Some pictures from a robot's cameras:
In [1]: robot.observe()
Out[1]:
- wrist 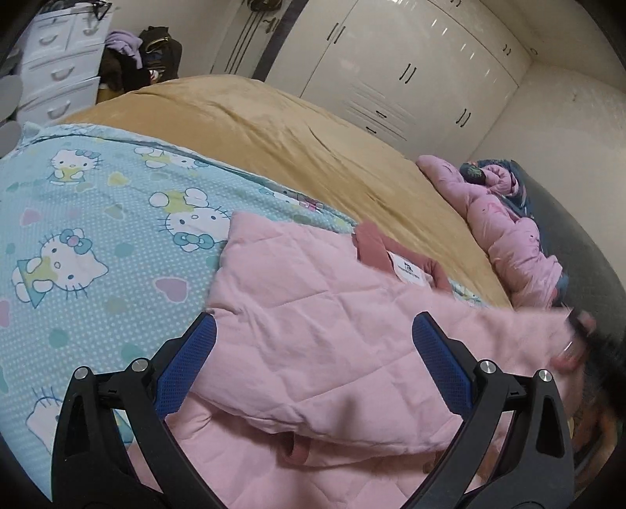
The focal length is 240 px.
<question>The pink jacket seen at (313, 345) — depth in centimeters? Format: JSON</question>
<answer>{"result_cm": 18.1}</answer>
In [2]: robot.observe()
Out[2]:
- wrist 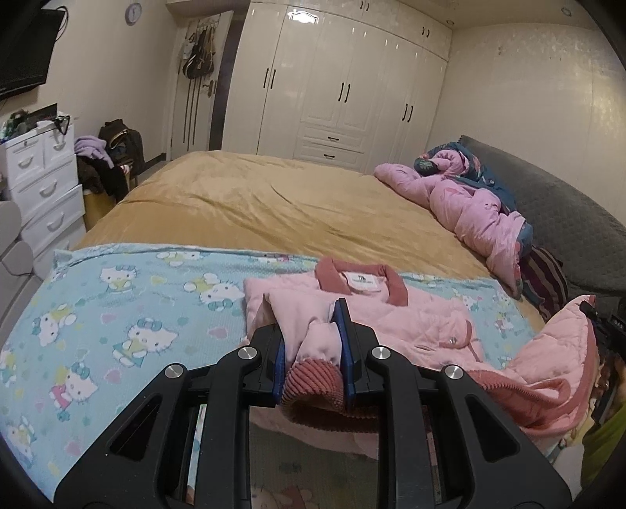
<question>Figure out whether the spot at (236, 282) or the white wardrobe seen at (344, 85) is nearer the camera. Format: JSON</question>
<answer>{"result": "spot at (236, 282)"}</answer>
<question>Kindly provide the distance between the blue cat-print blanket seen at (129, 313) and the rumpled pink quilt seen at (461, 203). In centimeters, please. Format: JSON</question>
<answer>{"result_cm": 135.9}</answer>
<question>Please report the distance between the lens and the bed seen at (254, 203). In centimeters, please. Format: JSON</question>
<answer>{"result_cm": 88.3}</answer>
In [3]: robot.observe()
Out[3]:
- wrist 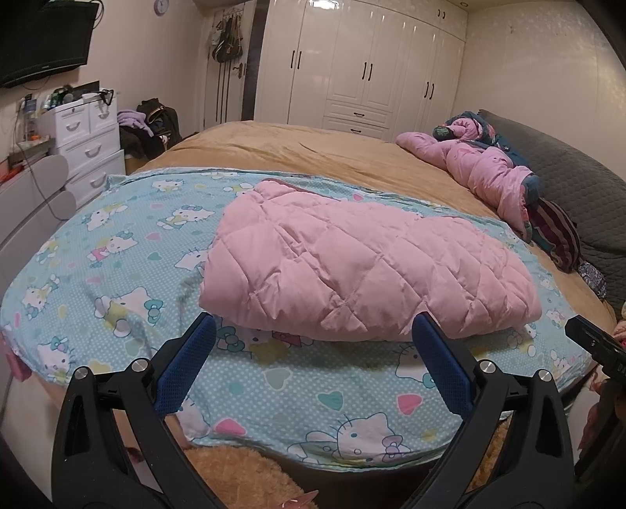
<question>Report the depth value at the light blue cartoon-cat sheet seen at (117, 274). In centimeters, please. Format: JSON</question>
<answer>{"result_cm": 29.6}</answer>
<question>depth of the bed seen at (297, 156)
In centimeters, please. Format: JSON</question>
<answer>{"result_cm": 92.4}</answer>
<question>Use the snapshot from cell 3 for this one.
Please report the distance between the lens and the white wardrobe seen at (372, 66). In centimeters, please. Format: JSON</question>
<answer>{"result_cm": 205.1}</answer>
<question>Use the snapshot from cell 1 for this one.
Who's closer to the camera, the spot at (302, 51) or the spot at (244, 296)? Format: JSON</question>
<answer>{"result": "spot at (244, 296)"}</answer>
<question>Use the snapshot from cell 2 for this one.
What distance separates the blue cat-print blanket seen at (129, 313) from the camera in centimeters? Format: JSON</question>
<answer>{"result_cm": 35.1}</answer>
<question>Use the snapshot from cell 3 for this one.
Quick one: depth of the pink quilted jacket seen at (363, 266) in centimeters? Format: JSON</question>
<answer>{"result_cm": 27.0}</answer>
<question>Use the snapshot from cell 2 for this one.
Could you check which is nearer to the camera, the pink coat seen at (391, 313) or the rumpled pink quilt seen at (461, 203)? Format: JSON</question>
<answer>{"result": "pink coat"}</answer>
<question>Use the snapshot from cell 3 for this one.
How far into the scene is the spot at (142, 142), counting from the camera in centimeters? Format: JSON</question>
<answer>{"result_cm": 122.4}</answer>
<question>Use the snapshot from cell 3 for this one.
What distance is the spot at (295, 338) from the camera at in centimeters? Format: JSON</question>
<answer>{"result_cm": 28.5}</answer>
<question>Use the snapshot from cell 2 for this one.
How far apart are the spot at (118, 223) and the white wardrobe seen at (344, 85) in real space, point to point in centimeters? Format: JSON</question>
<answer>{"result_cm": 243.9}</answer>
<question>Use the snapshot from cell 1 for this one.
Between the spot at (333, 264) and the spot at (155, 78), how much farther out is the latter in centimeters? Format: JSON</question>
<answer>{"result_cm": 76.4}</answer>
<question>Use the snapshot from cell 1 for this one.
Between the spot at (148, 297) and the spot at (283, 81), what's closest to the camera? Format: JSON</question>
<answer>{"result": "spot at (148, 297)"}</answer>
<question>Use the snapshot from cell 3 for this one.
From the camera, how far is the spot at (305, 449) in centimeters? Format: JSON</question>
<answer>{"result_cm": 18.0}</answer>
